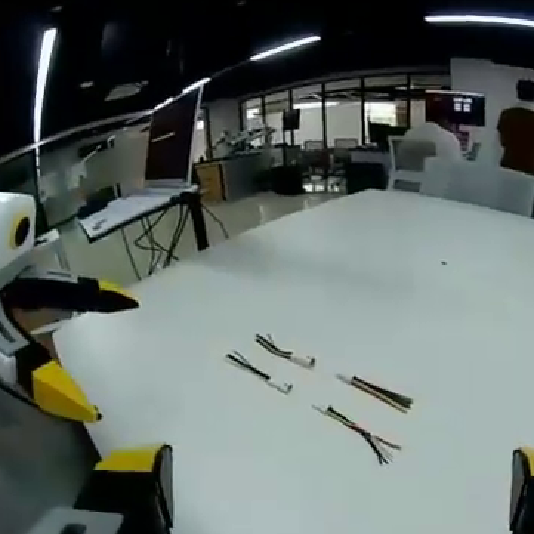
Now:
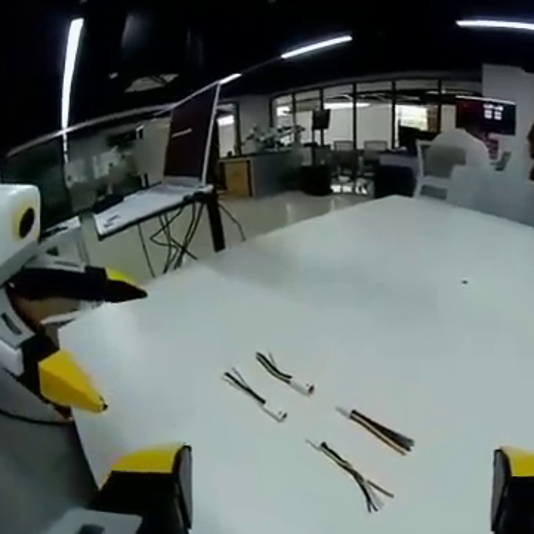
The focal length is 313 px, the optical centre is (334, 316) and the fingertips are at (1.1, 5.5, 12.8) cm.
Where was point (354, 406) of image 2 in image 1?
[354, 373]
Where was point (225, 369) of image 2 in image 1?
[227, 351]
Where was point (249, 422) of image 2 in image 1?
[255, 396]
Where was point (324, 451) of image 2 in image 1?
[331, 415]
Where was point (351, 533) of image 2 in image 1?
[365, 485]
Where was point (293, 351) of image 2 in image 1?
[290, 331]
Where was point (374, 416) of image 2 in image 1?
[373, 381]
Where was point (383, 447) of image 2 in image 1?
[385, 407]
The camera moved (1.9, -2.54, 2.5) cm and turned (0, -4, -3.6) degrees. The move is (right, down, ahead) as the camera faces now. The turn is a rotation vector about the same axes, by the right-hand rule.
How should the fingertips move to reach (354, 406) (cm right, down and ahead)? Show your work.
Same point in image 1: (354, 373)
Lens distortion: small
Corrected for the turn = (354, 373) rotated by (0, 4, 3.6) degrees = (372, 375)
Disparity in y = 375 - 406 = -31 px
Pixels from centre = 375 - 316 = 59 px
Depth = (focal length × move down - pixels from centre × move ahead) / disparity = (313 × (-2.54) - 59 × 2.5) / (-31) = (-795.02 - 147.5) / (-31) = -942.52 / (-31) = 30.4 cm
Right of the camera ≈ 1.9 cm
Down from the camera ≈ 9.1 cm
Offset = (right, down, depth) - fingertips = (1.9, 9.1, 30.4) - (1.1, 5.5, 12.8) = (0.8, 3.6, 17.6) cm
Between the fingers? no
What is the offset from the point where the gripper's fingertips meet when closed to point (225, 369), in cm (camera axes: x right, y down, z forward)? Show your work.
Same point in image 1: (227, 351)
Lens distortion: small
Corrected for the turn = (227, 351) rotated by (0, 4, 3.6) degrees = (249, 344)
Disparity in y = 344 - 369 = -25 px
Pixels from centre = 344 - 316 = 28 px
Depth = (focal length × move down - pixels from centre × move ahead) / disparity = (313 × (-2.54) - 28 × 2.5) / (-25) = (-795.02 - 70) / (-25) = -865.02 / (-25) = 34.6 cm
Right of the camera ≈ -12.8 cm
Down from the camera ≈ 6.2 cm
Offset = (right, down, depth) - fingertips = (-12.8, 6.2, 34.6) - (1.1, 5.5, 12.8) = (-13.9, 0.7, 21.8) cm
Between the fingers? no
